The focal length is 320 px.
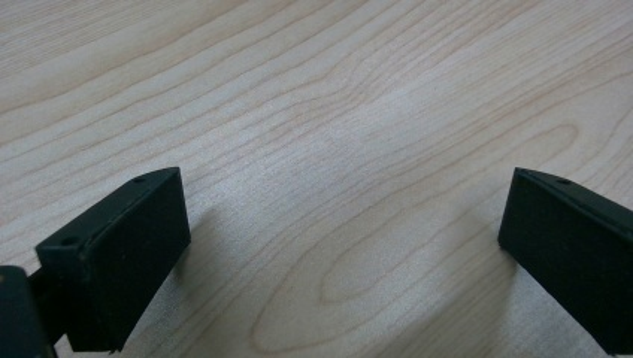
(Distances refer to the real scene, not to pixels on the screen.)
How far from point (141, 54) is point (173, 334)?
0.337ft

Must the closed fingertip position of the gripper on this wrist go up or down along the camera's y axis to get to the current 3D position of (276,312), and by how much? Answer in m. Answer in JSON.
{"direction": "down", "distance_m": 0.029}

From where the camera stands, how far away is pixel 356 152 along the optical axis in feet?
0.349

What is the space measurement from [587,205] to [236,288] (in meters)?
0.084

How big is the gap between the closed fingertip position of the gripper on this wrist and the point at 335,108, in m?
0.032

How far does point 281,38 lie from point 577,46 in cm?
11.6

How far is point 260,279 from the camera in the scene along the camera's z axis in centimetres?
9.0

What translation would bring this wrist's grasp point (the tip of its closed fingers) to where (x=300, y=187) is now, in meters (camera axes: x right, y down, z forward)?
(-0.015, -0.004, -0.011)

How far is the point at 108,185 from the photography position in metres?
0.102

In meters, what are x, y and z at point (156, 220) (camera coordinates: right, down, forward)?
(-0.035, 0.009, 0.071)

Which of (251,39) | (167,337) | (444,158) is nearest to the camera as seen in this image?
(167,337)

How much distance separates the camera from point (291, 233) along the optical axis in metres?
0.096

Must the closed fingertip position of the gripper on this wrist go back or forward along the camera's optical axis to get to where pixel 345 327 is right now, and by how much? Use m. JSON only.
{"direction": "back", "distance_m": 0.027}

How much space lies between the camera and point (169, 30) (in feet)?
0.425

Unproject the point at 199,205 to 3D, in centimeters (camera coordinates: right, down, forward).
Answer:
(-3.6, 0.8, 9.9)

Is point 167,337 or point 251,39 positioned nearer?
point 167,337

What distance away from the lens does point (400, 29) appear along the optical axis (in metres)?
0.129

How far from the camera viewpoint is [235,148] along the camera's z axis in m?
0.107

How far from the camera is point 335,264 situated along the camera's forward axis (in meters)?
0.092

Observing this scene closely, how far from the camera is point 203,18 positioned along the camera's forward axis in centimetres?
13.2

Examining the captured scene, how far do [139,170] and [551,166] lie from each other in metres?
0.134

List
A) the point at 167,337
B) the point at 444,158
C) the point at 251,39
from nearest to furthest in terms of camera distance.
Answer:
the point at 167,337
the point at 444,158
the point at 251,39

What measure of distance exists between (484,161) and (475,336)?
53mm

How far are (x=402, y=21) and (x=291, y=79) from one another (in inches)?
2.11

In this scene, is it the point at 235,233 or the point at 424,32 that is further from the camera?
the point at 424,32

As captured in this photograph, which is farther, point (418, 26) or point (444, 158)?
point (418, 26)

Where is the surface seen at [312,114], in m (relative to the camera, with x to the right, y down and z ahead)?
(-0.001, -0.022, 0.113)
